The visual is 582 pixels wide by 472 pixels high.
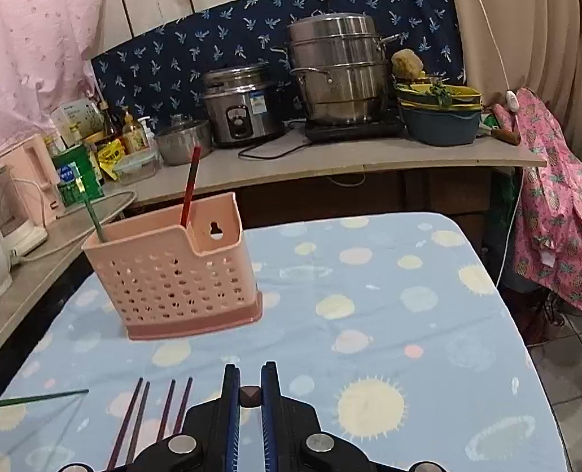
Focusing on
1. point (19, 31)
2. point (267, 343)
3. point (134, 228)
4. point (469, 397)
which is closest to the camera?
point (469, 397)

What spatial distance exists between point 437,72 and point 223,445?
127.9 centimetres

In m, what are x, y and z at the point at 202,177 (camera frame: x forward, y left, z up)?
(0.879, 0.223, 0.154)

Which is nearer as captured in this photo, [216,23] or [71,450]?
[71,450]

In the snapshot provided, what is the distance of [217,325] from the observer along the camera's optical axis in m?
0.406

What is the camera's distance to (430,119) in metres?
0.796

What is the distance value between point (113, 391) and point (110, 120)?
1.142 meters

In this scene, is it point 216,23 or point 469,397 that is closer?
point 469,397

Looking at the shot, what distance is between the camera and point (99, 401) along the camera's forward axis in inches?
12.74

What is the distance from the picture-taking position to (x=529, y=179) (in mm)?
808

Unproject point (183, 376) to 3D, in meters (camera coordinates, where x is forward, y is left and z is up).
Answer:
(0.344, 0.116, -0.151)

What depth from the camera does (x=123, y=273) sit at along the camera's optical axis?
0.366m

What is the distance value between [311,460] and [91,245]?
39.6 cm

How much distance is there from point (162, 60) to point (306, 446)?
1.441m

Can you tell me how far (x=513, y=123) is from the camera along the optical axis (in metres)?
0.939

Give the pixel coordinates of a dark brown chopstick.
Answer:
[248,395]

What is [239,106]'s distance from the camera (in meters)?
1.010

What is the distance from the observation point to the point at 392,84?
0.987 meters
